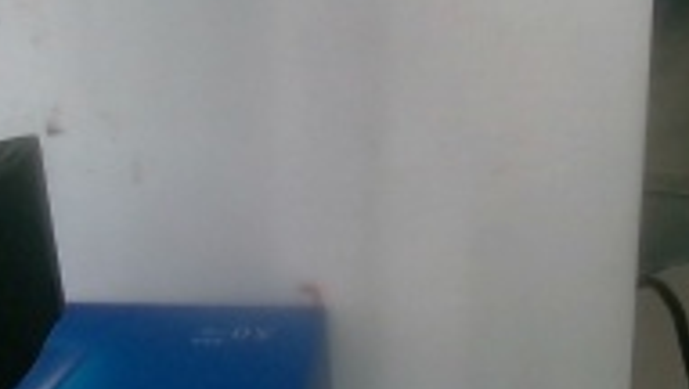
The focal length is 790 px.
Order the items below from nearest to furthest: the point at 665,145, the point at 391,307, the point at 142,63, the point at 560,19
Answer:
1. the point at 560,19
2. the point at 142,63
3. the point at 391,307
4. the point at 665,145

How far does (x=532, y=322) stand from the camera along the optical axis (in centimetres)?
35.9

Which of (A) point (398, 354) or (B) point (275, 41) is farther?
(A) point (398, 354)

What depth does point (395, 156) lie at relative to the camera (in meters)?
0.339

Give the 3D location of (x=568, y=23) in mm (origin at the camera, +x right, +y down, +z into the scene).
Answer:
(92, -71, 315)

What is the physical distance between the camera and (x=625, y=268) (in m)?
0.347

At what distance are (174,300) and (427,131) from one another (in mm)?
142

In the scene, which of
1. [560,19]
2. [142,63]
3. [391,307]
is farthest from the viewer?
[391,307]

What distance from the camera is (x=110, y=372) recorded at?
12.47 inches

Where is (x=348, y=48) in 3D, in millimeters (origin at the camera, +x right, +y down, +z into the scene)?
(2, -62, 326)

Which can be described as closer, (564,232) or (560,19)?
(560,19)

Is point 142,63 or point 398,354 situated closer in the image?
point 142,63

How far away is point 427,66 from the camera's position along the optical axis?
326mm

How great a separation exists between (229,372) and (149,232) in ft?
0.271

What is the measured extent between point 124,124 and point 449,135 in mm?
142

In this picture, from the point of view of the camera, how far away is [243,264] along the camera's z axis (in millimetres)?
362

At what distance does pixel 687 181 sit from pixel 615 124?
6.09 inches

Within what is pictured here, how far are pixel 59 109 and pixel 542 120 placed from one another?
0.210 meters

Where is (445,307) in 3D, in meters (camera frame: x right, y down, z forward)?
(0.046, 0.051, 0.360)

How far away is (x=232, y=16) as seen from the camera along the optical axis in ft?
1.070

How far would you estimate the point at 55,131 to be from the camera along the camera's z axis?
0.349m

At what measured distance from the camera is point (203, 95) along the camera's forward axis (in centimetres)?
33.8

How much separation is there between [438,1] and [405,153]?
0.216ft
